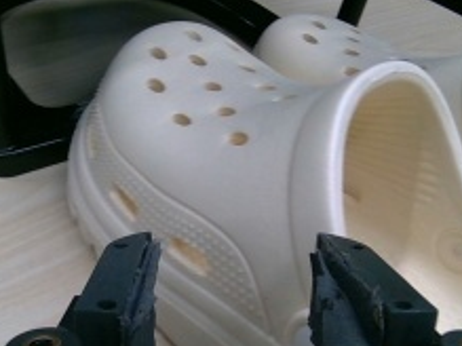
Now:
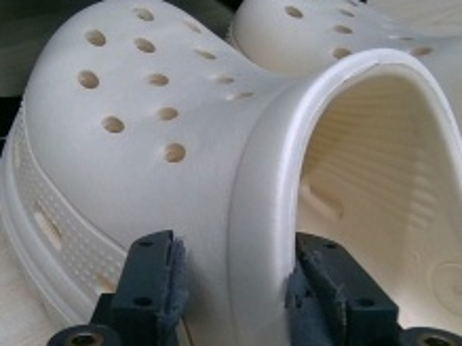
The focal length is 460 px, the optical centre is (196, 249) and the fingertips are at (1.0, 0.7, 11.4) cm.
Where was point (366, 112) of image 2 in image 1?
[379, 113]
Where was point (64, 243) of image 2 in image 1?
[139, 215]
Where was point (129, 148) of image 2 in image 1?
[198, 137]
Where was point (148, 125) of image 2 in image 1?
[212, 120]
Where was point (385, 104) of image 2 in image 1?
[396, 105]
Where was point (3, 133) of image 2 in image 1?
[61, 135]
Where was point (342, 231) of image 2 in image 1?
[359, 211]
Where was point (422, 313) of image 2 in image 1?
[428, 274]
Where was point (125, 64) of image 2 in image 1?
[184, 74]
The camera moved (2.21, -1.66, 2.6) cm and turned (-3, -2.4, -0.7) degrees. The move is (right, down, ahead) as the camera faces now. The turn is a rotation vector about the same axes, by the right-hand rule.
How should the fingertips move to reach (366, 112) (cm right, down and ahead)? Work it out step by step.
Same point in image 1: (379, 113)
Lens distortion: small
Without the rotation = (379, 113) rotated by (3, 2.4, 0.7) degrees = (407, 86)
Parallax in x = 407 - 366 = 41 px
Pixels from centre = 407 - 196 = 211 px
Depth = (focal length × move right - pixels from centre × move ahead) / parallax = (460 × 2.21 - 211 × 2.6) / 41 = (1016.6 - 548.6) / 41 = 468 / 41 = 11.4 cm
Right of the camera = (x - centre x) × depth / focal length = (366 - 196) × 11.4 / 460 = 4.2 cm
Down from the camera = (y - centre y) × depth / focal length = (112 - 249) × 11.4 / 460 = -3.4 cm
From the fingertips = (right, down, depth) - fingertips = (4.2, -3.4, 11.4) - (1.0, 0.7, 11.4) = (3.2, -4.1, 0.0) cm
Between the fingers? no
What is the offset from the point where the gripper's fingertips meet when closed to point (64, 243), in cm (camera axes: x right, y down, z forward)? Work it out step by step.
Same point in image 1: (139, 215)
Lens distortion: small
Without the rotation = (139, 215) rotated by (3, 2.4, 0.7) degrees = (159, 190)
Parallax in x = 159 - 64 = 95 px
Pixels from centre = 159 - 196 = -37 px
Depth = (focal length × move right - pixels from centre × move ahead) / parallax = (460 × 2.21 - (-37) × 2.6) / 95 = (1016.6 - (-96.2)) / 95 = 1112.8 / 95 = 11.7 cm
Right of the camera = (x - centre x) × depth / focal length = (64 - 196) × 11.7 / 460 = -3.4 cm
Down from the camera = (y - centre y) × depth / focal length = (243 - 249) × 11.7 / 460 = -0.2 cm
From the fingertips = (right, down, depth) - fingertips = (-3.4, -0.2, 11.7) - (1.0, 0.7, 11.4) = (-4.4, -0.9, 0.3) cm
Between the fingers? maybe
